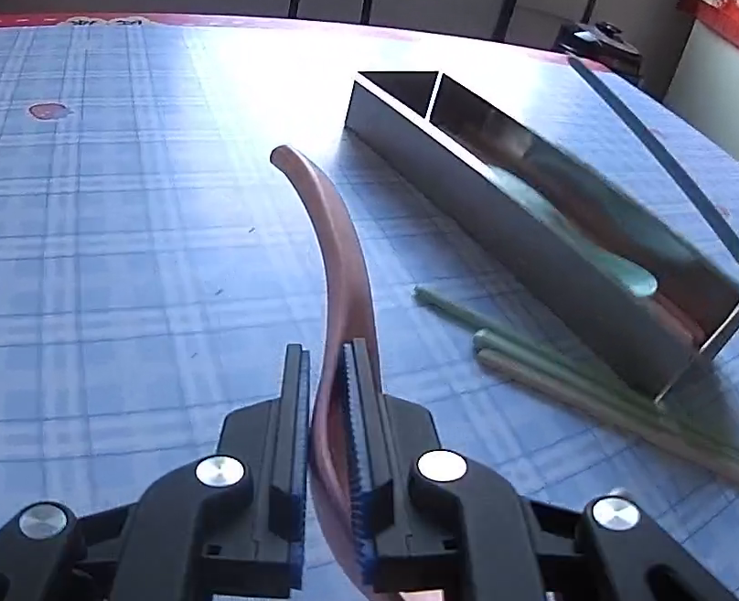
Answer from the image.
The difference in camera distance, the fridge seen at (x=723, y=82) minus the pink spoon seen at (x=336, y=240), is 1424 millimetres.
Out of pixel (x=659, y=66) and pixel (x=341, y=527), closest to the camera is pixel (x=341, y=527).
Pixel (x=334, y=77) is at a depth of 446 millimetres.
